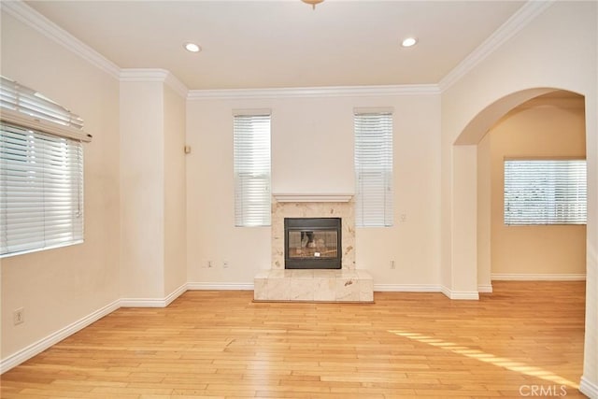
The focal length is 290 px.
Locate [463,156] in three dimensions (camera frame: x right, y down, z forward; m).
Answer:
(2.16, -0.56, 3.82)

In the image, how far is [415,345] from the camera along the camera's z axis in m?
2.64

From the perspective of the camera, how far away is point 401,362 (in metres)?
2.36

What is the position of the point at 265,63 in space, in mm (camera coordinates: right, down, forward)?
(-381, -1567, 3354)

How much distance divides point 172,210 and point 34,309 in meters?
1.68

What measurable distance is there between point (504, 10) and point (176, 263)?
441 cm

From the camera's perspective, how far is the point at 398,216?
4.18m

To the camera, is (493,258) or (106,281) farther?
(493,258)

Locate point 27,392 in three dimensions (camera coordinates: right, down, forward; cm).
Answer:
(-188, 134, 202)

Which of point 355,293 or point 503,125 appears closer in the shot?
point 355,293

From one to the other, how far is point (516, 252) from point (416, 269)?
189cm

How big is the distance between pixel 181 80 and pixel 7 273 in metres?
2.78

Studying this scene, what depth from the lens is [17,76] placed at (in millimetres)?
2326

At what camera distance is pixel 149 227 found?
3.57m

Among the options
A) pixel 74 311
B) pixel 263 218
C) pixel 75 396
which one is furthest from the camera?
pixel 263 218

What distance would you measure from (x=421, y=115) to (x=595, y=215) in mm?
2652

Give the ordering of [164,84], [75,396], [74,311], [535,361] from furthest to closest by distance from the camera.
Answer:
[164,84] → [74,311] → [535,361] → [75,396]

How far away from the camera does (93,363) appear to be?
7.76 ft

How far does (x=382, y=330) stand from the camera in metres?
2.94

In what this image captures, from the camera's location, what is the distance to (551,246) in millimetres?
4668

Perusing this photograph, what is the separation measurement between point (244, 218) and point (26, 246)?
2.38m

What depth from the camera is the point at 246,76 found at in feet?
12.2

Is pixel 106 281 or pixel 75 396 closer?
pixel 75 396
